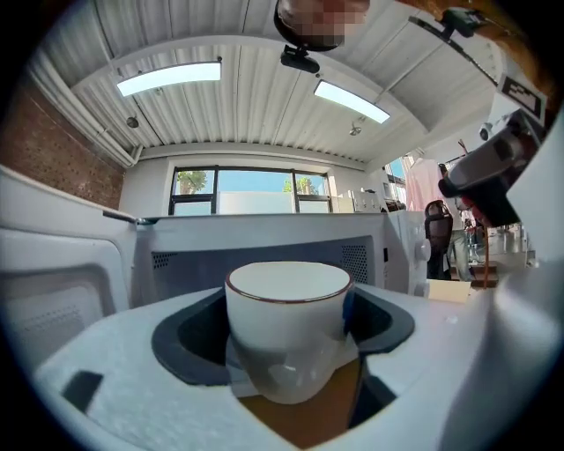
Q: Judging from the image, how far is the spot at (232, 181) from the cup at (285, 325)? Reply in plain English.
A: Best guess: 2.99 metres.
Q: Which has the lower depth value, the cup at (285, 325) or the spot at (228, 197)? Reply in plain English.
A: It looks like the cup at (285, 325) is nearer.
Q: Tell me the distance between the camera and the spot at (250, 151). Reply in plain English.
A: Looks like 2.42 metres.
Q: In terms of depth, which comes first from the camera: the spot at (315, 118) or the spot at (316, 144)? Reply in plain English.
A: The spot at (315, 118) is nearer.
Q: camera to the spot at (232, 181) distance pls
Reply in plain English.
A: 2.66 metres, roughly.
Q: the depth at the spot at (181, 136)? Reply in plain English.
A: Somewhere near 2.06 metres.
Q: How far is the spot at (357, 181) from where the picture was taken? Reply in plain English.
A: Close to 2.83 metres.
